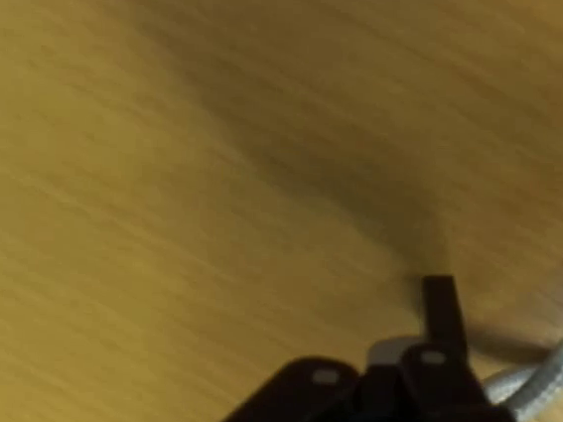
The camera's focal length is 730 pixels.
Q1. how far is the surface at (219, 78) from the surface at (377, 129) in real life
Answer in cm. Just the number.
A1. 3.9

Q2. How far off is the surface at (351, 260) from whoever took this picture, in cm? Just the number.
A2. 17.8

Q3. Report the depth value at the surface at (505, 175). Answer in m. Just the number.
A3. 0.160

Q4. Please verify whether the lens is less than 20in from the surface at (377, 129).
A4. Yes.

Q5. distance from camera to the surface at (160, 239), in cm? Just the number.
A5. 19.2

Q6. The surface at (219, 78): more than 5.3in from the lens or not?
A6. Yes.

